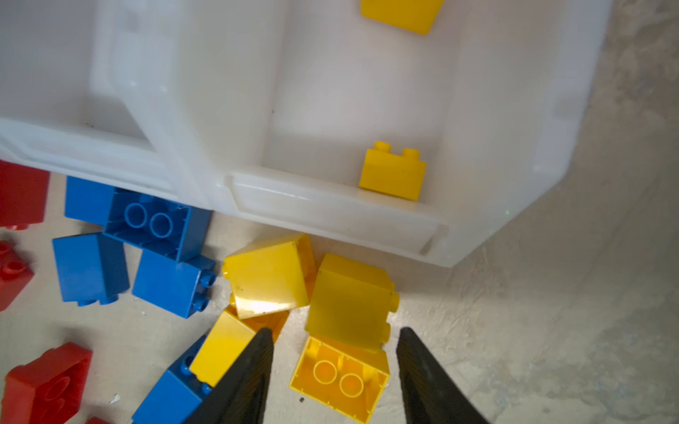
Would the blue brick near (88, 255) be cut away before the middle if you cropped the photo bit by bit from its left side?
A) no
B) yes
B

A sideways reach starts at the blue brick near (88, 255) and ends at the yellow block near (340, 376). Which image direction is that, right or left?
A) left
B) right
B

